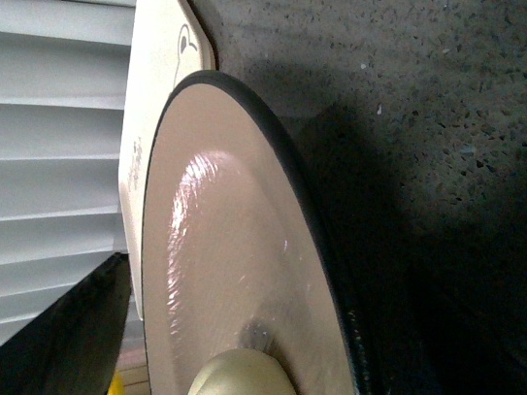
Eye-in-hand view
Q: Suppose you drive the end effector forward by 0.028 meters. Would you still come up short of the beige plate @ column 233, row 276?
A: yep
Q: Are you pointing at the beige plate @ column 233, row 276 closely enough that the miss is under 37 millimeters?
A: nope
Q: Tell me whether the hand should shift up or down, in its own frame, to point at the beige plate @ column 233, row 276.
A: down
